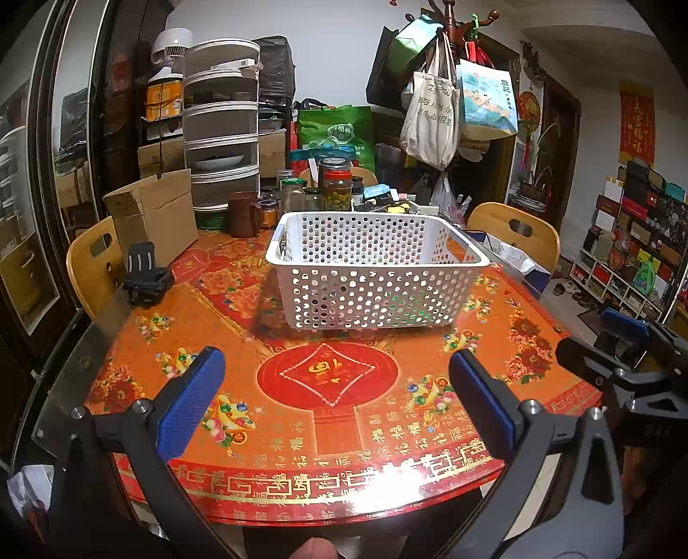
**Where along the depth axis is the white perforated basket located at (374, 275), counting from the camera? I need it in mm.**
The distance from the camera to the white perforated basket located at (374, 275) is 315 millimetres.

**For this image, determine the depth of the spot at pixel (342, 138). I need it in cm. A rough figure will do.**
The spot at pixel (342, 138) appears at a camera distance of 117 centimetres.

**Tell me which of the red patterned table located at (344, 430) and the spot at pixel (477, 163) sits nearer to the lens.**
From the camera's viewpoint, the closer of the red patterned table located at (344, 430) and the spot at pixel (477, 163) is the red patterned table located at (344, 430).

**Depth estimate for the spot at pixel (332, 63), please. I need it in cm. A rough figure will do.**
From where the picture was taken, the spot at pixel (332, 63) is about 122 centimetres away.

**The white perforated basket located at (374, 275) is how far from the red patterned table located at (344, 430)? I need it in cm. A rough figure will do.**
A straight line from the red patterned table located at (344, 430) to the white perforated basket located at (374, 275) would be 18 centimetres long.

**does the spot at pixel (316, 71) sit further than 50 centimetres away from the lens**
yes

